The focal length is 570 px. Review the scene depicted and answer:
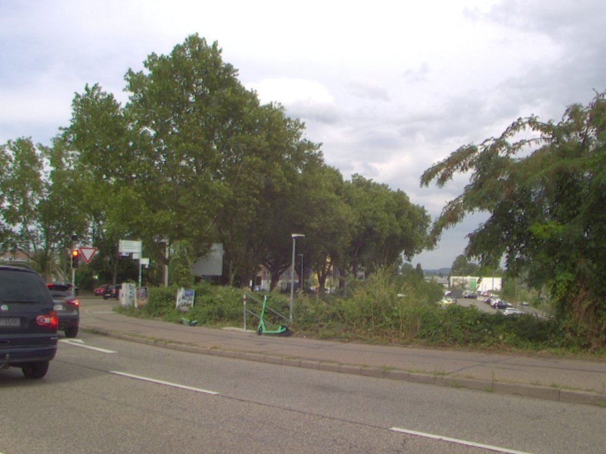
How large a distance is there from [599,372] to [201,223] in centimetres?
3878

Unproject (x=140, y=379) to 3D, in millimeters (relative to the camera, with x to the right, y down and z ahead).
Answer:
(-2625, 2368, 9164)

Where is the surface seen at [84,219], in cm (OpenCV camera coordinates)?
(-2430, -71, 6455)

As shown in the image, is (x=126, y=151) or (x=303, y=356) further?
(x=126, y=151)

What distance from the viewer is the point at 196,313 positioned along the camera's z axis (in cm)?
2091

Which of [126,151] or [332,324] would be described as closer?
[332,324]

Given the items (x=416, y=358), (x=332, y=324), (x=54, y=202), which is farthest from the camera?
(x=54, y=202)

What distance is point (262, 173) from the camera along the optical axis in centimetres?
4977

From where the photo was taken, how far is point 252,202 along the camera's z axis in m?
47.4

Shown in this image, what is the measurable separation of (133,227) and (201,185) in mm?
7288

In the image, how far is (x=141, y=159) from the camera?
141ft

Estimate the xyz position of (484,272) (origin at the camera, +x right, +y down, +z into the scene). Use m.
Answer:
(3.92, 0.95, 12.18)

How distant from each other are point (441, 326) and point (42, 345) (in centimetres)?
938

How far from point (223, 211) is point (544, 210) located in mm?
37907

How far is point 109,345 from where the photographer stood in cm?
1467

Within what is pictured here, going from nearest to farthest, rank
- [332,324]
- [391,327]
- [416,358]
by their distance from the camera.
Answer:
[416,358] < [391,327] < [332,324]

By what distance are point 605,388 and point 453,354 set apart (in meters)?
4.30

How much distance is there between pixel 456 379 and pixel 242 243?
49.2 meters

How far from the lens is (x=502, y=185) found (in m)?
11.1

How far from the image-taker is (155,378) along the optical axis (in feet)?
30.5

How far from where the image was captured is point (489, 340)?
13.1 m

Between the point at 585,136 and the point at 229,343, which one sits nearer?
the point at 585,136

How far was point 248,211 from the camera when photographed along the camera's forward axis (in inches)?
1869
